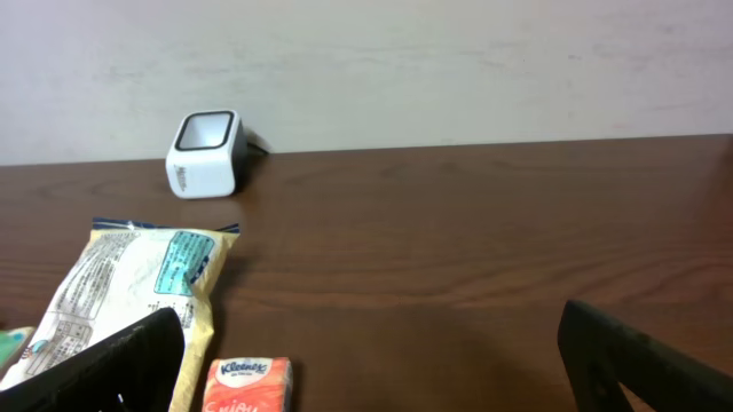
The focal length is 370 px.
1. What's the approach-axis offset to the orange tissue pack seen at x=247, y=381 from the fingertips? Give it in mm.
About 89 millimetres.
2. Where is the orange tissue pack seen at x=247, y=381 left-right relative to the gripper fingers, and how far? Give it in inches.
Left 3 inches.
